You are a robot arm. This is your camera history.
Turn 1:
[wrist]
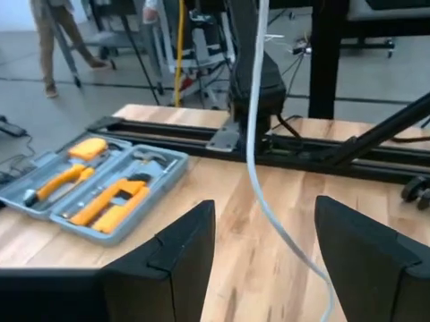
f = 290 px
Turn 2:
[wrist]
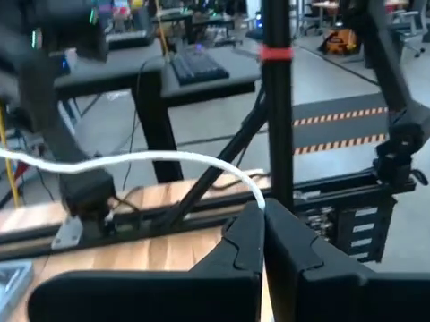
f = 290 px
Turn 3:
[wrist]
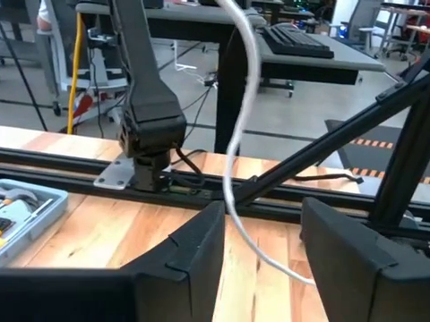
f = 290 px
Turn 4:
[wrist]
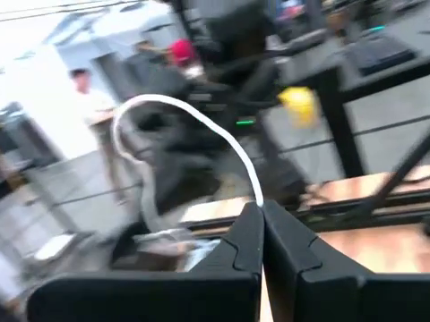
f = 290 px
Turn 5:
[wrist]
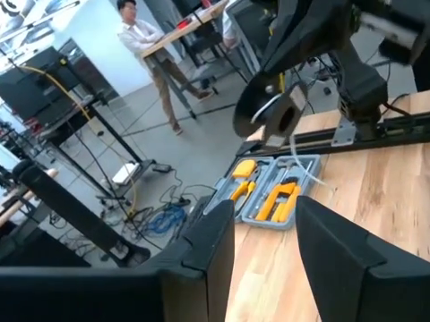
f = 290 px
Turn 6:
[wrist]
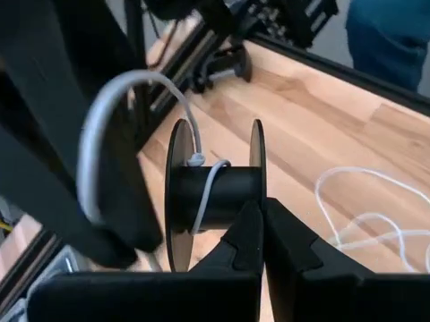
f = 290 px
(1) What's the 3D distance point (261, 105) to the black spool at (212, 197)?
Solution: roughly 0.326 metres
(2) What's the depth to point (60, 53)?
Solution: roughly 0.066 metres
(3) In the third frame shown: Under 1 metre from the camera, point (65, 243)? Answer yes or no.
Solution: yes
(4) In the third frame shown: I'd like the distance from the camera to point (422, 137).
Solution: roughly 0.338 metres
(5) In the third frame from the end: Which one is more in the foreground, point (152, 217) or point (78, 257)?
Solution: point (152, 217)
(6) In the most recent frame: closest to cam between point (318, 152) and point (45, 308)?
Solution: point (45, 308)
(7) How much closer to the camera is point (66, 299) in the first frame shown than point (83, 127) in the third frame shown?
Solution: 2.302 metres
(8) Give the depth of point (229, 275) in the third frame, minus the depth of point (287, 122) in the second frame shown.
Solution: -0.119 metres
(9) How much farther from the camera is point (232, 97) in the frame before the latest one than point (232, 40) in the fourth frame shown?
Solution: 3.347 metres
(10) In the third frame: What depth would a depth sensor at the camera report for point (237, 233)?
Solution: roughly 0.418 metres
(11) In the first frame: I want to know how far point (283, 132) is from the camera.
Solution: roughly 0.564 metres
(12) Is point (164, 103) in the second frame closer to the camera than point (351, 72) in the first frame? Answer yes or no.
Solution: yes
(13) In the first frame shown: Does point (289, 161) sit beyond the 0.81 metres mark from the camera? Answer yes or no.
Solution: no
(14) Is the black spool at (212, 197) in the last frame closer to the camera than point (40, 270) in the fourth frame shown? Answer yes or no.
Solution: yes
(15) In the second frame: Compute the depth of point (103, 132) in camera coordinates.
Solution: roughly 3.040 metres
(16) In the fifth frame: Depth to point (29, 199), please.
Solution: roughly 2.223 metres
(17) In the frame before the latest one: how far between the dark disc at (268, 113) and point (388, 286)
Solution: roughly 0.196 metres
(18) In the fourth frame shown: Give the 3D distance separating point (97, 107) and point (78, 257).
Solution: roughly 1.612 metres
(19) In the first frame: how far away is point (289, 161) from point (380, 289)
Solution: roughly 0.432 metres
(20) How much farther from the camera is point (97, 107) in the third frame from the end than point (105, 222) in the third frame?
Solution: 2.931 metres
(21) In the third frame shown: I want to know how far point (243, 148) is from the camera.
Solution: roughly 2.220 metres
